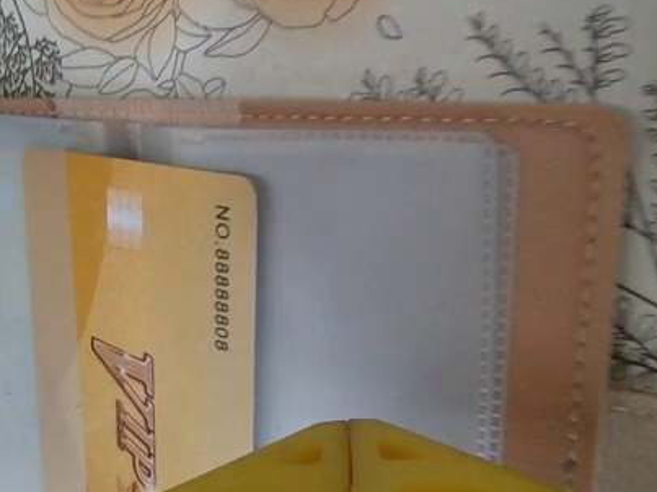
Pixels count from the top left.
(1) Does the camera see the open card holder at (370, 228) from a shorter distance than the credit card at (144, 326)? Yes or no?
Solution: yes
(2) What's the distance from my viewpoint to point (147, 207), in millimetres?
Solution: 120 mm
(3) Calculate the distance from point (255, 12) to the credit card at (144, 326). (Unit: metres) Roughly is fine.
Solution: 0.06 m
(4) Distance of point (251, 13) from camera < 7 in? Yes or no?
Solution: yes
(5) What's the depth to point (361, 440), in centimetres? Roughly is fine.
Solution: 8 cm
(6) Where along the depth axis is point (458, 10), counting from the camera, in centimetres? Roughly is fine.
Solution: 9 cm
